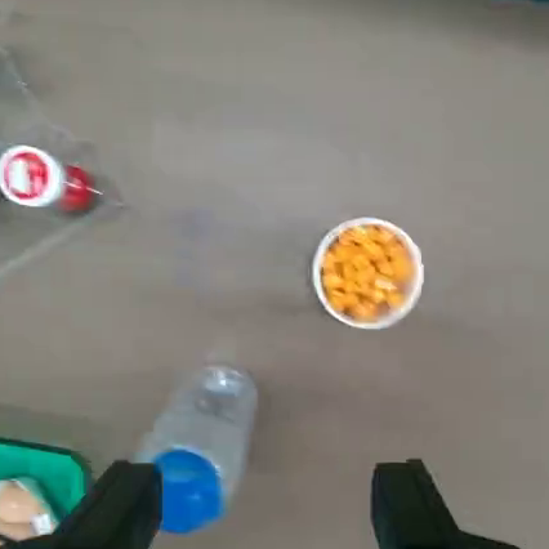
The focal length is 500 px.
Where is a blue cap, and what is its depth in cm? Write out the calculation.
Location: (192, 500)
Edges: (185, 450), (193, 529)
Size in pixels = sqrt((193 - 185)**2 + (529 - 450)**2) = 79 px
Physical size ~ 6.0 cm
Depth = focal length * physical size / size in pixels = 500 * 6.0 / 79 = 38.0 cm
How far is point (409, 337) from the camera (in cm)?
61.1
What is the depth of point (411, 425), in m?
0.630
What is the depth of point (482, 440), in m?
0.634
